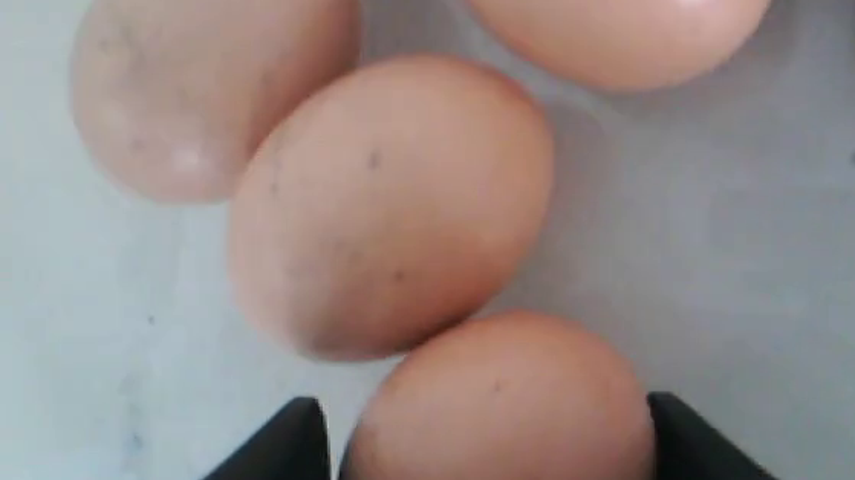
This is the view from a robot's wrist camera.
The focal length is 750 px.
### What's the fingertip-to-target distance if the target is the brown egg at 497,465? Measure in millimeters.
~29 mm

